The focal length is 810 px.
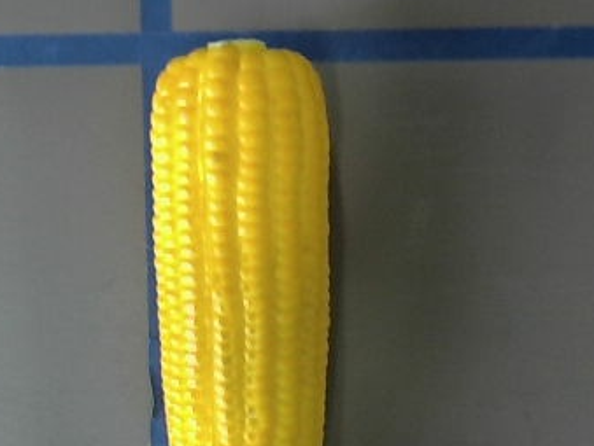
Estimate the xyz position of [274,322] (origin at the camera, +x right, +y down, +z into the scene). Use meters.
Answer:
(-0.006, 0.027, 0.220)

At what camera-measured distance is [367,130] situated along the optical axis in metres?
0.261

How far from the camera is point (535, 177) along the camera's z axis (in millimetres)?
263

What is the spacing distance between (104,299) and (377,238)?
92 mm

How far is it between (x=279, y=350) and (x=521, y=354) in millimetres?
91

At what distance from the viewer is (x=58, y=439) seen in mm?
267

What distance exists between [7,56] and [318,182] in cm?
11.1

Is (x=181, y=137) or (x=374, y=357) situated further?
(x=374, y=357)

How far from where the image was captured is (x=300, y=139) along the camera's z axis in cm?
22.3

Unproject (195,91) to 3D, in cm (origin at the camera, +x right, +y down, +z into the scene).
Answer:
(-2.8, -3.5, 22.0)

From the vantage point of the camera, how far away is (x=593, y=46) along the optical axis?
25.9 centimetres

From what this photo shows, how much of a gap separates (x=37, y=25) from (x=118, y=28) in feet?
0.084

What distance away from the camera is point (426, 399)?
0.876 ft

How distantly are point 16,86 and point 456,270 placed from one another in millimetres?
153

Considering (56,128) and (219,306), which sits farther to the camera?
(56,128)

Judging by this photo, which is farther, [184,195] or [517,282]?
[517,282]

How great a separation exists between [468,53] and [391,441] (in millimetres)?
128

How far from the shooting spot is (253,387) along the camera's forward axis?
0.220 metres

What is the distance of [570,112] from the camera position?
26.1cm

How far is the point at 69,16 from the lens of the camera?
0.844 feet

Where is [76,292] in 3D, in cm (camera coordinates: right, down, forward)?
(-7.3, 2.3, 26.3)
